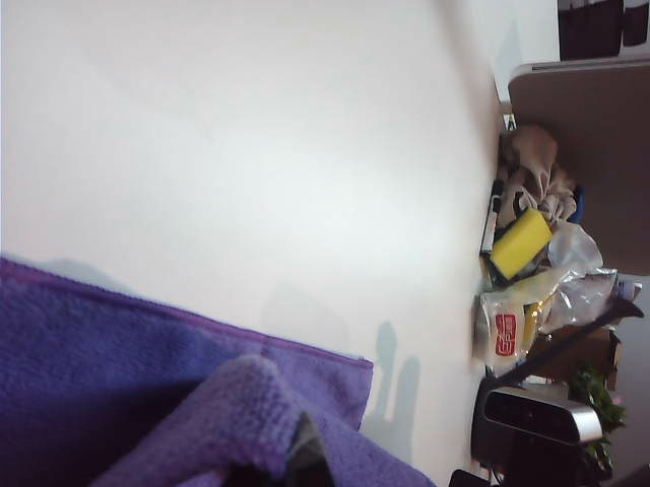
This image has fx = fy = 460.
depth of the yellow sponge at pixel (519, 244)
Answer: Relative to the camera, the yellow sponge at pixel (519, 244) sits at a depth of 744 millimeters.
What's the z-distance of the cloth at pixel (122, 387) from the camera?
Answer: The z-distance from the camera to the cloth at pixel (122, 387) is 169 millimeters.
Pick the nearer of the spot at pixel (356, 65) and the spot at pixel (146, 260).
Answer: Comparing the spot at pixel (356, 65) with the spot at pixel (146, 260), the nearer to the camera is the spot at pixel (146, 260).
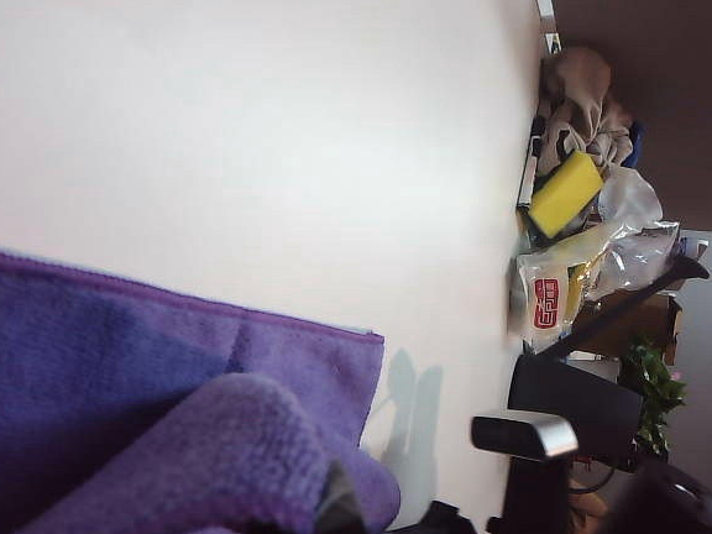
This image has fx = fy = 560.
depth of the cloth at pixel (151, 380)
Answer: Relative to the camera, the cloth at pixel (151, 380) sits at a depth of 194 millimeters.
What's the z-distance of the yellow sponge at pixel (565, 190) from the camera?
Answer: The z-distance from the camera to the yellow sponge at pixel (565, 190) is 732 millimeters.
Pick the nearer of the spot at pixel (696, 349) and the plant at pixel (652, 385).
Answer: Comparing the spot at pixel (696, 349) with the plant at pixel (652, 385), the nearer to the camera is the plant at pixel (652, 385).
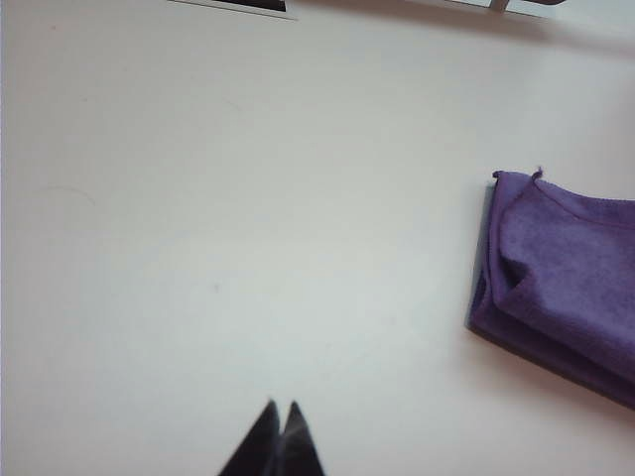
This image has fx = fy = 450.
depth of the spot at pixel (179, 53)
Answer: Relative to the camera, the spot at pixel (179, 53) sits at a depth of 381 millimeters.
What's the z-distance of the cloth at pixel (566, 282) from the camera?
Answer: The z-distance from the camera to the cloth at pixel (566, 282) is 258 millimeters.
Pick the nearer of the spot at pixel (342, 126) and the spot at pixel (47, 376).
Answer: Comparing the spot at pixel (342, 126) with the spot at pixel (47, 376), the nearer to the camera is the spot at pixel (47, 376).
